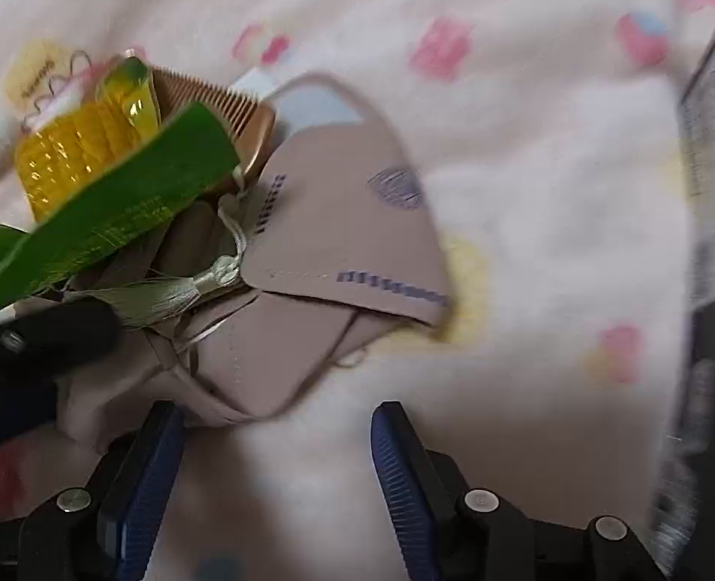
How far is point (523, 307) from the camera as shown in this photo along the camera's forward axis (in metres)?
0.134

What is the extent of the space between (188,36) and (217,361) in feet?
0.512

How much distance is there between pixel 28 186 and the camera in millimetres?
122

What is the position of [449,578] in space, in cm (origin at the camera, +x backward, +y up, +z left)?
(-6.7, -4.8, -1.7)

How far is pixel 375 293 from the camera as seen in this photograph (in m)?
0.131

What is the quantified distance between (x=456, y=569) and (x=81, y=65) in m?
0.257

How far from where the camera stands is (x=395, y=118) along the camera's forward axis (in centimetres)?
15.7

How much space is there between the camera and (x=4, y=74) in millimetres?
182

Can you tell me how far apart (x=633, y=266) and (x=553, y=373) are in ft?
0.159

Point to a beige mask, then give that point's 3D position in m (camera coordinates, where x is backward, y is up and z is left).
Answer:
[327, 227], at (-0.143, 0.019, 0.009)

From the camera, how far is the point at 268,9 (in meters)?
0.184

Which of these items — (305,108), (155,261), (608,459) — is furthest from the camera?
(305,108)

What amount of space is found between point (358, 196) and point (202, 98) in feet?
0.269

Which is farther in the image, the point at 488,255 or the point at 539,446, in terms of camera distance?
the point at 488,255

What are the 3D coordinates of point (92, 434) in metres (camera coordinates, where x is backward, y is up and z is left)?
(-0.127, -0.047, 0.084)

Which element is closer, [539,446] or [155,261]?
[539,446]

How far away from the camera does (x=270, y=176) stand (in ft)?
0.510

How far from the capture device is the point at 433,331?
13.4 cm
